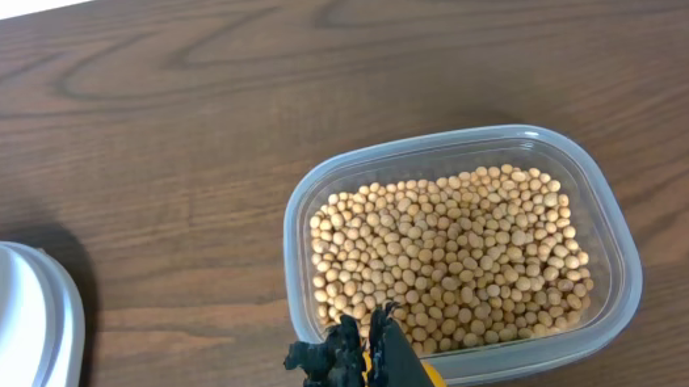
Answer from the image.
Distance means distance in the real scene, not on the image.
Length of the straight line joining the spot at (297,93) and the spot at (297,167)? approx. 6.8 cm
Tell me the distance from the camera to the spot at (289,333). approx. 26.2 cm
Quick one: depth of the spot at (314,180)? approx. 22.4 cm
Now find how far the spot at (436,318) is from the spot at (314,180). approx. 9.2 cm
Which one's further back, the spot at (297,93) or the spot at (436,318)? the spot at (297,93)
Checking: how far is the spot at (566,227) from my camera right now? approx. 21.5 cm
